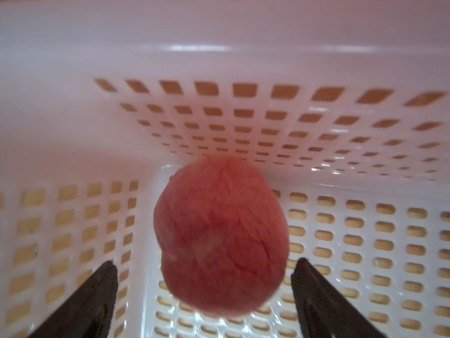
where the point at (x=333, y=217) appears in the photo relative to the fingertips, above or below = above
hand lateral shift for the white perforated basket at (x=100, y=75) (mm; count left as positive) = +29
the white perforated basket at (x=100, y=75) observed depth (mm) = 58
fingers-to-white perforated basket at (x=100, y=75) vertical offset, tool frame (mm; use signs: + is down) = -78
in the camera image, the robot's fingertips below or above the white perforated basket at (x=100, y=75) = below
